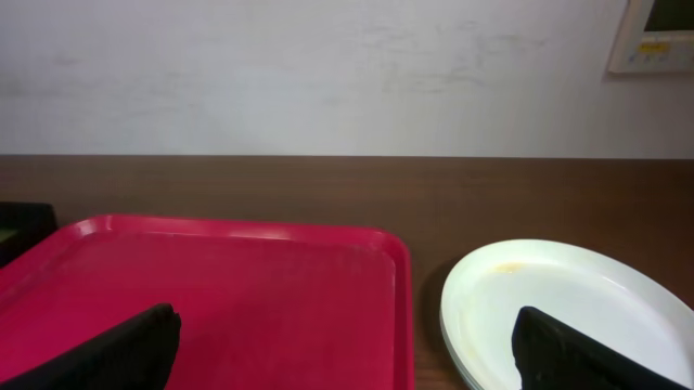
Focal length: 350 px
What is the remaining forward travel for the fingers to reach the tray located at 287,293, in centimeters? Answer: 19.4
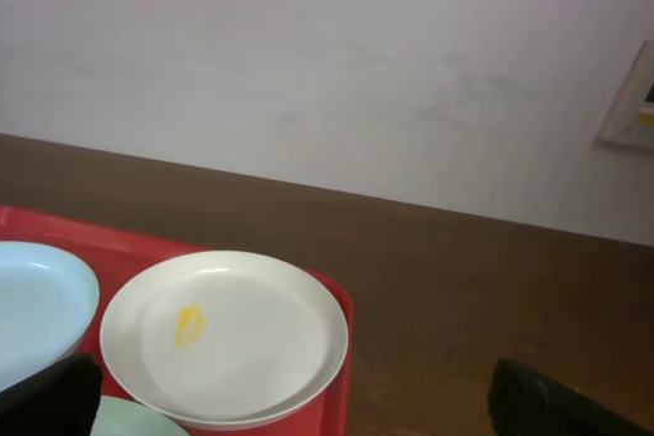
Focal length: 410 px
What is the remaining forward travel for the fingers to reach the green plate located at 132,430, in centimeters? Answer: 9.8
